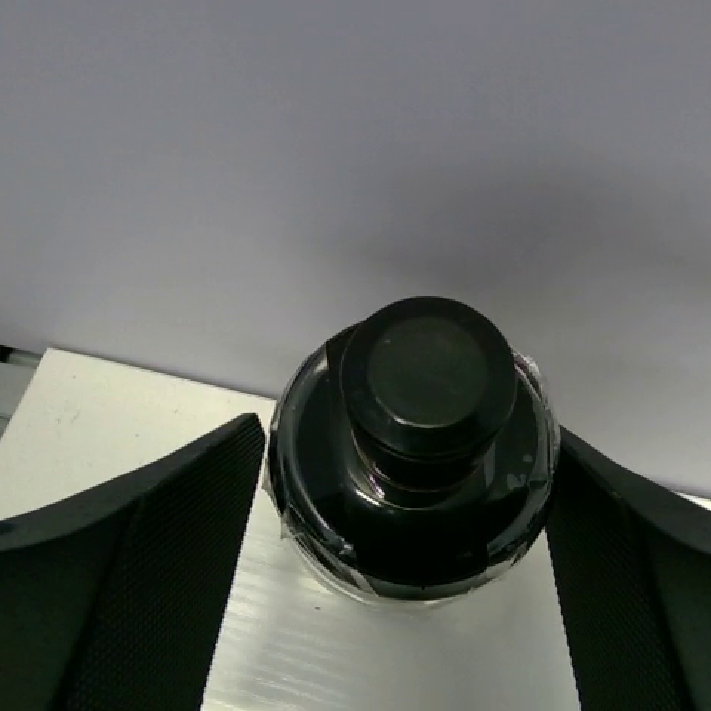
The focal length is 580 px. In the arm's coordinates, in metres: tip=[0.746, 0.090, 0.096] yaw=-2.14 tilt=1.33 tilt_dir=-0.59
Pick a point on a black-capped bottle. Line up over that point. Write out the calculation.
Black-capped bottle: at (434, 371)
Going straight down, the gripper lands at: (388, 485)
Gap right in the image ≈ 0.004 m
Gap up in the image ≈ -0.016 m, ignoring height (the point only appears above the landing spot because of the viewpoint)
Image right, in the arm's axes = (cos(yaw), sin(yaw)) = (cos(-2.14), sin(-2.14)) = (-0.539, -0.842)
Image up, in the arm's axes = (-sin(yaw), cos(yaw)) = (0.842, -0.539)
Move = gap right × image right + gap up × image up = 0.004 × (-0.539, -0.842) + (-0.016) × (0.842, -0.539) = (-0.016, 0.005) m
Target = tip + move = (0.746, 0.090) + (-0.016, 0.005) = (0.730, 0.095) m
Length of the move = √((-0.016)² + 0.005²) = 0.017 m
Lined up before the move (within 0.02 m)? 0.017 < 0.02, so yes
